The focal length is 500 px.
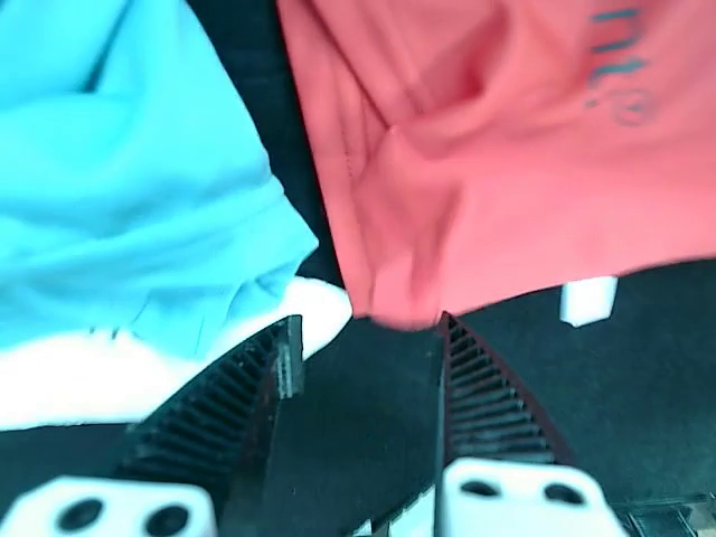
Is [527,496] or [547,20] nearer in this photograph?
[527,496]

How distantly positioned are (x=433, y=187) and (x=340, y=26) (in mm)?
68

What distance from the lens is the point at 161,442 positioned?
0.088 m

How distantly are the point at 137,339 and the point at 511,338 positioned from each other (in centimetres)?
16.8

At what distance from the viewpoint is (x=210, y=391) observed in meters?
0.103

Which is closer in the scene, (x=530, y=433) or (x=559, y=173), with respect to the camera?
(x=530, y=433)

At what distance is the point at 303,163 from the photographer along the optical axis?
0.203 m

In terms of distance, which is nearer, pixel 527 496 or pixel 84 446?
pixel 527 496

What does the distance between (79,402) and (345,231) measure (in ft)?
0.439

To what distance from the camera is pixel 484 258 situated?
8.44 inches

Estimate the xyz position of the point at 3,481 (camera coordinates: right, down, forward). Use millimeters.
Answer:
(-171, 101, 243)

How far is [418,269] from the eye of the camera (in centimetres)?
21.2

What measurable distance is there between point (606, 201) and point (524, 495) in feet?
0.563

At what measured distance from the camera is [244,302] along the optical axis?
20.2cm

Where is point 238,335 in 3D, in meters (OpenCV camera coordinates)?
(-0.048, 0.025, 0.206)

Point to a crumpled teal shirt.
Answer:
(124, 168)

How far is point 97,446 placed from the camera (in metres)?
0.233

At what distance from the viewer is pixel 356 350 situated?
0.754 feet
